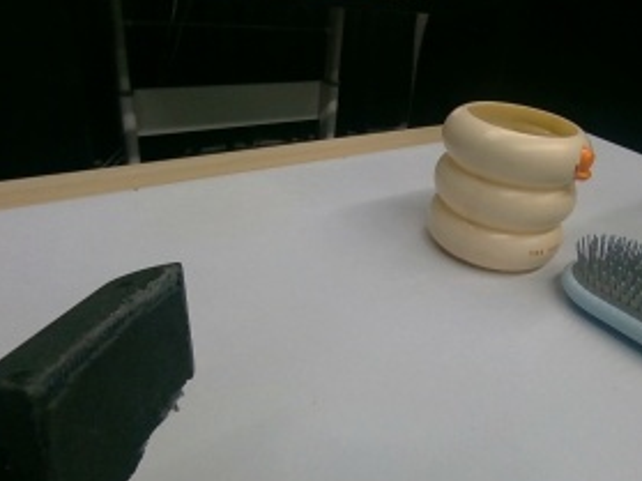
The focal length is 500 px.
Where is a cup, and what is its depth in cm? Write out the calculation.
Position in the image: (505, 185)
Edges: (436, 175), (577, 200)
Size in the image = √((577 − 436)² + (200 − 175)²) = 143 px
Real size ≈ 9.8 cm
Distance from the camera = focal length × real size / size in the image = 500 × 9.8 / 143 = 34.3 cm
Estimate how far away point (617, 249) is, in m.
0.347
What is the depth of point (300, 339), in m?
0.274
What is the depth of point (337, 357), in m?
0.265
